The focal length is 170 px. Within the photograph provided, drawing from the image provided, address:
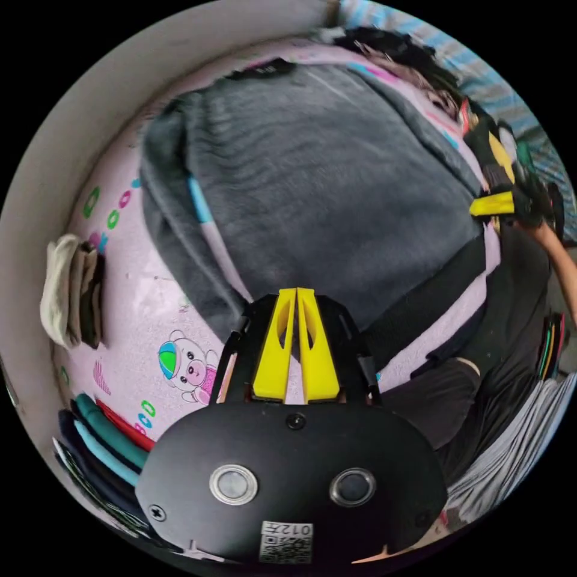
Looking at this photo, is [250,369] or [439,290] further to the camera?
[439,290]

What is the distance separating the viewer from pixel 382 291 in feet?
0.747

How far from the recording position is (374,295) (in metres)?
0.228

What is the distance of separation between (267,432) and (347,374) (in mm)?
42

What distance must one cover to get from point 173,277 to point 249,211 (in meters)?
0.158

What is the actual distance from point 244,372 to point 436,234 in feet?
1.154

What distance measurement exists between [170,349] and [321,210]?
326 mm

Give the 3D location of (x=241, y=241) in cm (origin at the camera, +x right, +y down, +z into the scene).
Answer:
(-6.8, -7.2, 22.2)

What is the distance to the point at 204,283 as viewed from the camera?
22.5cm

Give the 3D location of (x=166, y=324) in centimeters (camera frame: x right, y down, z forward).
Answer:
(-20.6, 5.1, 23.4)

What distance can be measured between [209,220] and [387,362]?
0.355 metres

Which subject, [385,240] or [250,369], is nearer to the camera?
[250,369]

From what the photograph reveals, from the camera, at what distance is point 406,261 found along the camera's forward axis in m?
0.225

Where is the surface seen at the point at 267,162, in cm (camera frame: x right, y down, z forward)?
(-3.6, -20.2, 21.3)

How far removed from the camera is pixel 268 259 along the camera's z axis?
0.735 ft

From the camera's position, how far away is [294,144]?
0.212 m

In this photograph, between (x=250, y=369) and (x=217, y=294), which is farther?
(x=217, y=294)

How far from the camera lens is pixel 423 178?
220mm

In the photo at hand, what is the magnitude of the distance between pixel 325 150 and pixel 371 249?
0.180 metres

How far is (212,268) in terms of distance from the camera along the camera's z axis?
21.8cm

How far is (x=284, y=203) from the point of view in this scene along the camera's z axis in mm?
218
